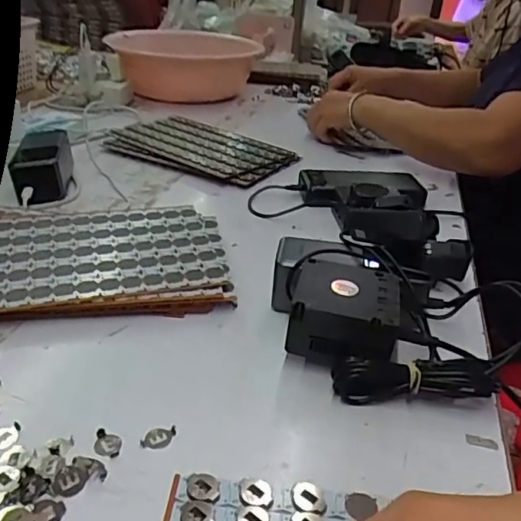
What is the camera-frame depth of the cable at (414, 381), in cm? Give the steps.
Edges: (332, 381), (497, 381)
Physical size across the view ≈ 11.6 cm
Size in the image = 497 − 332 = 165 px
Focal length ≈ 540 px
Distance from the camera = focal length × physical size ÷ size in the image = 540 × 11.6 ÷ 165 = 38.0 cm
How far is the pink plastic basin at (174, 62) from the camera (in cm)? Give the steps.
Edges: (108, 45), (263, 45)
Physical size across the view ≈ 34.1 cm
Size in the image = 263 − 108 = 155 px
Distance from the camera = focal length × physical size ÷ size in the image = 540 × 34.1 ÷ 155 = 118.8 cm
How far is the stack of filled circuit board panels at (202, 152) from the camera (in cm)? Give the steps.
Edges: (113, 129), (275, 173)
Physical size across the view ≈ 25.7 cm
Size in the image = √((275 − 113)² + (173 − 129)²) = 168 px
Distance from the camera = focal length × physical size ÷ size in the image = 540 × 25.7 ÷ 168 = 82.6 cm
